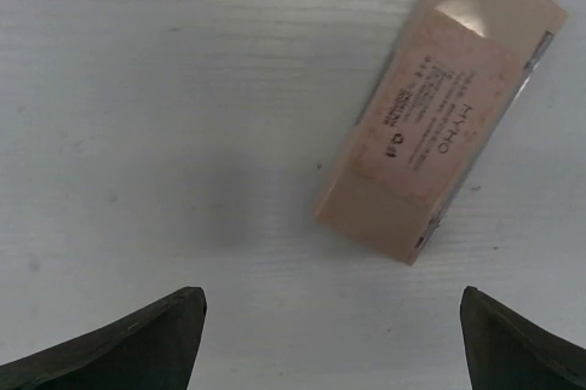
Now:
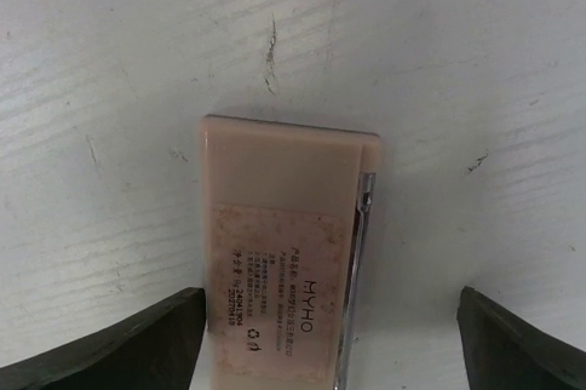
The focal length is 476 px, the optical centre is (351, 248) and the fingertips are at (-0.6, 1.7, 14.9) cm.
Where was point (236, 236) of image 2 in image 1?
[434, 43]
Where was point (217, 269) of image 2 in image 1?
[403, 66]
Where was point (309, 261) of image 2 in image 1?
[477, 87]
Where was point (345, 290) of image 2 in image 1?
[491, 125]
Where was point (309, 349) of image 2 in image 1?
[433, 171]
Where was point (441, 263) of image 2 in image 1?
[569, 134]
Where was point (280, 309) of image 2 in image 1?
[432, 123]
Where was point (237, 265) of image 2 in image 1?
[421, 69]
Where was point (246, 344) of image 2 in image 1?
[386, 147]
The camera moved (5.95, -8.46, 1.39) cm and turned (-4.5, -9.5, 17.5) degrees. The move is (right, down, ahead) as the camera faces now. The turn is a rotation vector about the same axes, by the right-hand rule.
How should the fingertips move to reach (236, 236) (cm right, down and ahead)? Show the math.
Match in image 1: (434, 43)
Lens distortion: small
Without the rotation = (434, 43) rotated by (4.5, 9.5, -17.5) degrees = (445, -40)
Shift in y = -40 - 236 = -276 px
Pixels from centre = -40 - 248 = -288 px
Depth = (focal length * move down - pixels from centre * move ahead) / shift = (476 * (-8.46) - (-288) * 1.39) / (-276) = (-4026.96 - (-400.32)) / (-276) = -3626.64 / (-276) = 13.1 cm
Right of the camera = (x - centre x) * depth / focal length = (236 - 351) * 13.1 / 476 = -3.2 cm
Down from the camera = (y - centre y) * depth / focal length = (236 - 248) * 13.1 / 476 = -0.3 cm
Offset = (right, down, depth) - fingertips = (-3.2, -0.3, 13.1) - (-0.6, 1.7, 14.9) = (-2.6, -2.0, -1.8) cm
Would the fingertips close on that exact spot? no
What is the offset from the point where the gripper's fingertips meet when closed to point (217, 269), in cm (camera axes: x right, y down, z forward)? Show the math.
Match in image 1: (403, 66)
Lens distortion: small
Without the rotation = (403, 66) rotated by (4.5, 9.5, -17.5) degrees = (420, -3)
Shift in y = -3 - 269 = -272 px
Pixels from centre = -3 - 248 = -251 px
Depth = (focal length * move down - pixels from centre * move ahead) / shift = (476 * (-8.46) - (-251) * 1.39) / (-272) = (-4026.96 - (-348.89)) / (-272) = -3678.07 / (-272) = 13.5 cm
Right of the camera = (x - centre x) * depth / focal length = (217 - 351) * 13.5 / 476 = -3.8 cm
Down from the camera = (y - centre y) * depth / focal length = (269 - 248) * 13.5 / 476 = 0.6 cm
Offset = (right, down, depth) - fingertips = (-3.8, 0.6, 13.5) - (-0.6, 1.7, 14.9) = (-3.2, -1.1, -1.4) cm
Would the fingertips close on that exact spot? maybe
